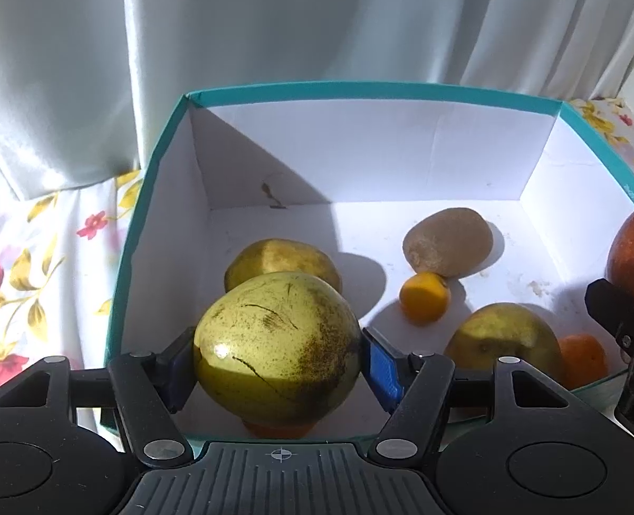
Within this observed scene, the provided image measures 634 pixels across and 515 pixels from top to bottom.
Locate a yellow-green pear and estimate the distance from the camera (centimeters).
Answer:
[277,348], 10.7 centimeters

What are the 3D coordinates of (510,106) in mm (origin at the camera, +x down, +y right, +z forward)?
(-105, 141, 244)

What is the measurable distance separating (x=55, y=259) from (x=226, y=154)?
0.526 feet

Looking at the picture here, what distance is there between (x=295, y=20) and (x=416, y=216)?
0.187 metres

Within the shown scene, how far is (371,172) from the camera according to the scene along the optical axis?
28.5cm

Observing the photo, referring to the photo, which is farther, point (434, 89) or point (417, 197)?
point (417, 197)

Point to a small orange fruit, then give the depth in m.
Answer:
(425,298), 0.231 m

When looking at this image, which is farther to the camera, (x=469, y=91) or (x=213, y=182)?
(x=213, y=182)

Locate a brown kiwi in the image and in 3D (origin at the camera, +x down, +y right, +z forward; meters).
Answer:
(448, 241), at (-0.010, 0.085, 0.245)

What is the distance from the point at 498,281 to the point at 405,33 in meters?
0.235

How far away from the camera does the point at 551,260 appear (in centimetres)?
27.9

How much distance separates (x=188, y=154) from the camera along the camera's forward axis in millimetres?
232

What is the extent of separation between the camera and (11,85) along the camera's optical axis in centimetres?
20.5

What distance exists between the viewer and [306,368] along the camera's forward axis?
0.354 ft

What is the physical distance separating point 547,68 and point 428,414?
502mm

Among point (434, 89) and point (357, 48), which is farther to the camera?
point (357, 48)

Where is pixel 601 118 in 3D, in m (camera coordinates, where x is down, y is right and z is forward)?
(-0.195, 0.426, 0.444)

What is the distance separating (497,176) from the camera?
0.297m

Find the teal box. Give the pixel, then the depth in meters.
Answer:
[152, 187], 0.174 meters

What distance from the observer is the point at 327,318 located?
11.6 centimetres

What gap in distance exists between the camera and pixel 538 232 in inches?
11.68
